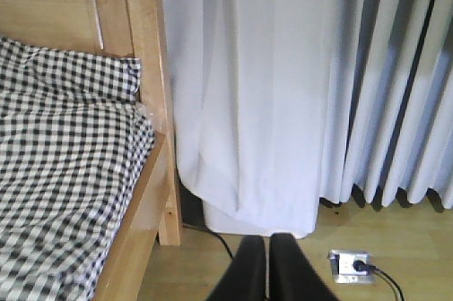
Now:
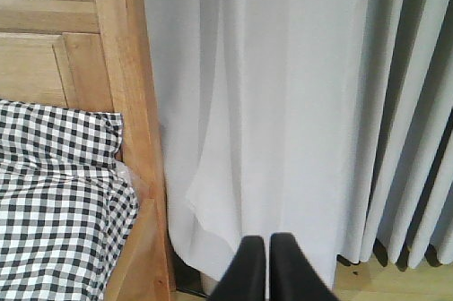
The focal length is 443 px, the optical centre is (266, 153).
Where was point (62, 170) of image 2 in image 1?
[93, 103]
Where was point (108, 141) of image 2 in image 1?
[129, 82]
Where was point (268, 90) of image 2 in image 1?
[260, 42]
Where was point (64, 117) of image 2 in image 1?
[94, 61]
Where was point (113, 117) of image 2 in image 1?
[133, 62]
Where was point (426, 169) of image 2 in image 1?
[394, 116]
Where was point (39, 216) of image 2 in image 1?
[82, 129]
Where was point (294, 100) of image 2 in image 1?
[281, 51]
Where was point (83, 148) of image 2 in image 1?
[110, 86]
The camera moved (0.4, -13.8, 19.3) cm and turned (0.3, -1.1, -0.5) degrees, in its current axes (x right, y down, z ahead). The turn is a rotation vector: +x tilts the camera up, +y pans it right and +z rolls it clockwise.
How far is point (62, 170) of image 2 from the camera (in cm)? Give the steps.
Match in image 1: (93, 103)
Lens distortion: small
With the camera's turn undone = (93, 103) rotated by (-0.3, 1.1, 0.5) degrees = (103, 104)
Shift in y = 104 − 170 = -66 px
Pixels from centre = 104 − 153 = -49 px
Depth = (focal length × move down − pixels from centre × move ahead) ÷ shift = (443 × (-13.8) − (-49) × 19.3) ÷ (-66) = (-6113.4 − (-945.7)) ÷ (-66) = -5167.7 ÷ (-66) = 78.3 cm
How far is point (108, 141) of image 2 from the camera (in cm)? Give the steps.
Match in image 1: (129, 82)
Lens distortion: small
With the camera's turn undone = (129, 82) rotated by (-0.3, 1.1, 0.5) degrees = (139, 84)
Shift in y = 84 − 141 = -57 px
Pixels from centre = 84 − 153 = -69 px
Depth = (focal length × move down − pixels from centre × move ahead) ÷ shift = (443 × (-13.8) − (-69) × 19.3) ÷ (-57) = (-6113.4 − (-1331.7)) ÷ (-57) = -4781.7 ÷ (-57) = 83.9 cm
